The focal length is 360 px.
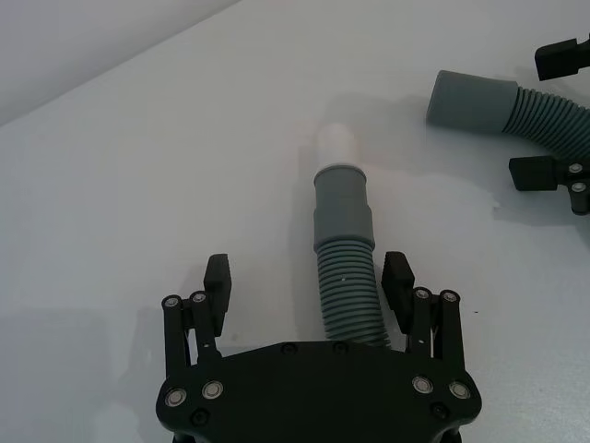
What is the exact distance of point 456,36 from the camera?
0.260 meters

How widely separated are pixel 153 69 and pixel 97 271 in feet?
0.448

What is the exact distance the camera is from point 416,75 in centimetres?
23.7

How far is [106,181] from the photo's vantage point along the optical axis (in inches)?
7.90

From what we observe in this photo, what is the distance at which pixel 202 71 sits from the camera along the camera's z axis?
9.22 inches

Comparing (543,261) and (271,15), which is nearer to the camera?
(543,261)

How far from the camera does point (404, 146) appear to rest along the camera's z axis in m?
0.208

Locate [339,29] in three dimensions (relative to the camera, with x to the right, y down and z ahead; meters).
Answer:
(0.032, -0.136, 0.253)

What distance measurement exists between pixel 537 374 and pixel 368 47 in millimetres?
213

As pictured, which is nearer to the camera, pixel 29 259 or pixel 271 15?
pixel 29 259

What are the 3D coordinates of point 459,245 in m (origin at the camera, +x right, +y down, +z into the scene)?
(0.083, 0.011, 0.181)

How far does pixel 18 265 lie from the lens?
0.177 meters

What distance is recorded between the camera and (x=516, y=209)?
0.196 meters

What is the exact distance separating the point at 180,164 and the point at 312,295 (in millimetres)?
105

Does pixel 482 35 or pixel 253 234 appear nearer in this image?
pixel 253 234

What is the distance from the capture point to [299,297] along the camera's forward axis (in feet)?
0.564

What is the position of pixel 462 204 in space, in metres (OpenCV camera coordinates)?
(0.090, -0.010, 0.193)

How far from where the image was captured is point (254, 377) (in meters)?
0.103

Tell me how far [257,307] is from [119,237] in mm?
82

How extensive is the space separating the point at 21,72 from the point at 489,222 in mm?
310

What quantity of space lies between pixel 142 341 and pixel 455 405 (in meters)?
0.134
